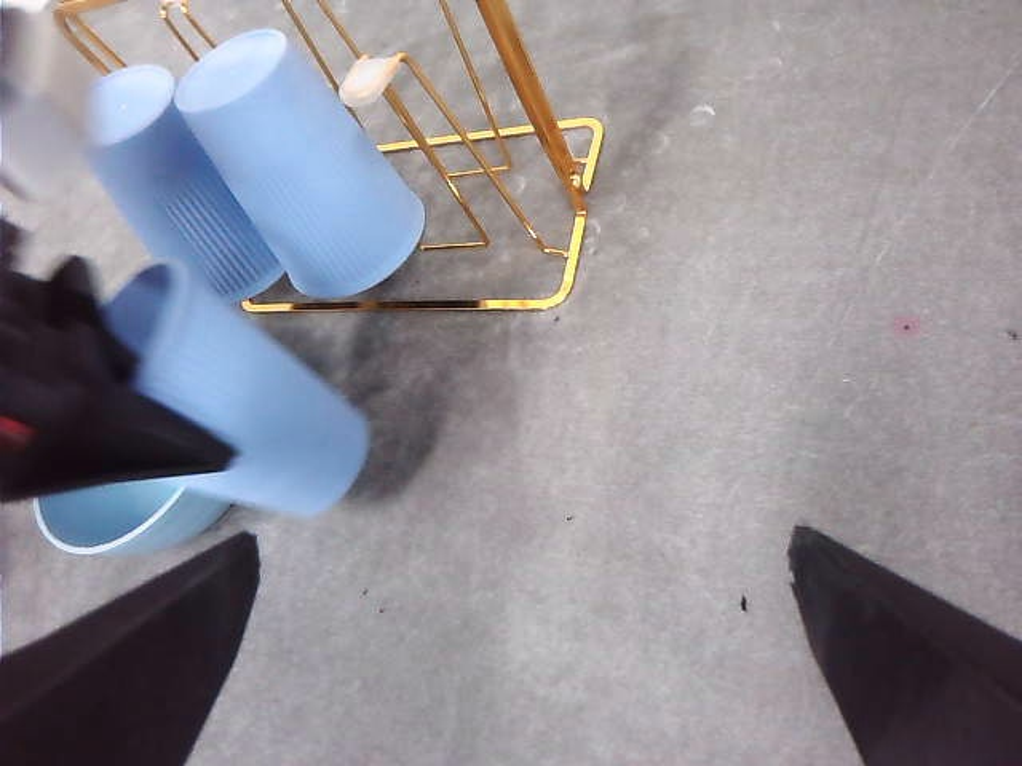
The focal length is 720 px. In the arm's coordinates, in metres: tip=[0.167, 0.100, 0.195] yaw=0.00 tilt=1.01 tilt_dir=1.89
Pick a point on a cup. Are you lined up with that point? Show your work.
Cup: at (324, 198)
Where the gripper would land if it went straight down: (739, 704)
Gap right in the image: about -0.137 m
Gap up in the image: about 0.209 m
Image right, in the arm's axes = (cos(yaw), sin(yaw)) = (cos(0.00), sin(0.00)) = (1.000, 0.000)
Image up, in the arm's axes = (-sin(yaw), cos(yaw)) = (0.000, 1.000)
Move = gap right * image right + gap up * image up = -0.137 * (1.000, 0.000) + 0.209 * (0.000, 1.000) = (-0.137, 0.209) m
Target = tip + move = (0.167, 0.100) + (-0.137, 0.209) = (0.030, 0.309) m
Distance to move = sqrt((-0.137)^2 + 0.209^2) = 0.250 m
Lined up (within 0.02 m)? 0.250 >= 0.02, so no
